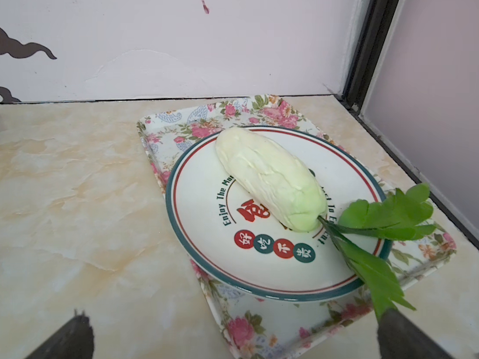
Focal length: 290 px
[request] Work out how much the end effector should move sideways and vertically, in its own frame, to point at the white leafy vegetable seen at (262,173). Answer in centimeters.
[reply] Aligning the claw with the white leafy vegetable seen at (262,173) in the gripper frame takes 2.2 centimeters right and 3.9 centimeters down.
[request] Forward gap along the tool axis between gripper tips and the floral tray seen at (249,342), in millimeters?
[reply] Something like 64 millimeters.
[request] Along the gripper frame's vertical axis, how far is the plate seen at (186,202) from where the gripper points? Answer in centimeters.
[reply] For the arm to point straight at the plate seen at (186,202), its up/down shift in the gripper's own frame is 6.2 centimeters down.
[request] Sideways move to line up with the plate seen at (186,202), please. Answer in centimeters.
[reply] Should be 4.8 centimeters left.
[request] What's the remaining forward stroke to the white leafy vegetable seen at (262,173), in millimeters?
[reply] About 172 millimeters.
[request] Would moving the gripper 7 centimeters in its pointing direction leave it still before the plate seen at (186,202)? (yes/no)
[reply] yes
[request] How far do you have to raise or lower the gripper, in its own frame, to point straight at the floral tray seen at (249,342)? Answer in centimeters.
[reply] For the arm to point straight at the floral tray seen at (249,342), its up/down shift in the end effector's frame is 10.0 centimeters down.
